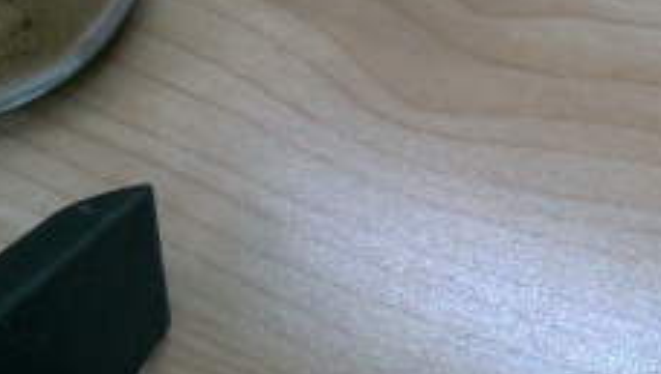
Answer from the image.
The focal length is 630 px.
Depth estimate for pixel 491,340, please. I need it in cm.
roughly 13.1 cm
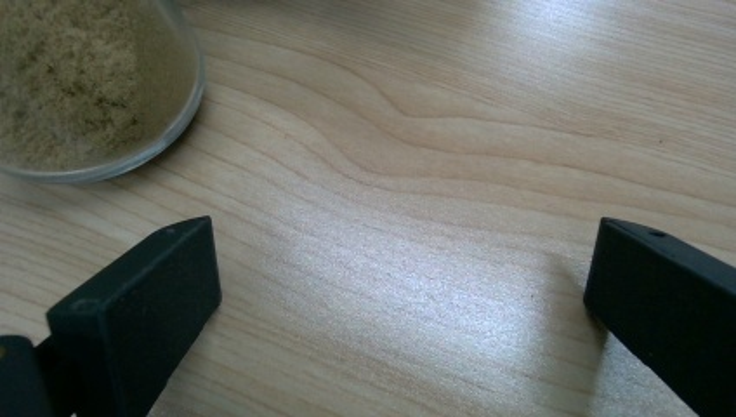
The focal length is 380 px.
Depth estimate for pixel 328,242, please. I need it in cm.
roughly 14.4 cm
